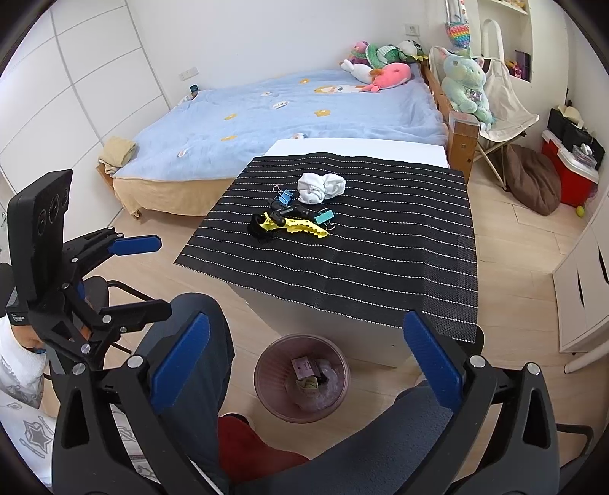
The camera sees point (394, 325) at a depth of 215 mm.
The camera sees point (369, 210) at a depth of 321 mm.
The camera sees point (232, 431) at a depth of 298 mm.
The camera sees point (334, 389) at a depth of 560 mm.
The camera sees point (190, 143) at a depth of 901 mm.
